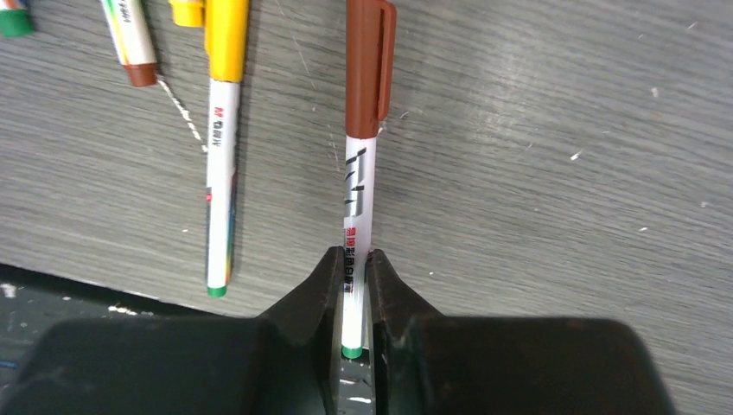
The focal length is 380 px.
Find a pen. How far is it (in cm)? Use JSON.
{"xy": [138, 67], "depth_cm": 12.8}
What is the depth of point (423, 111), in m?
0.141
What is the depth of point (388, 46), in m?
0.105
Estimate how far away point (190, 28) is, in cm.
13.1
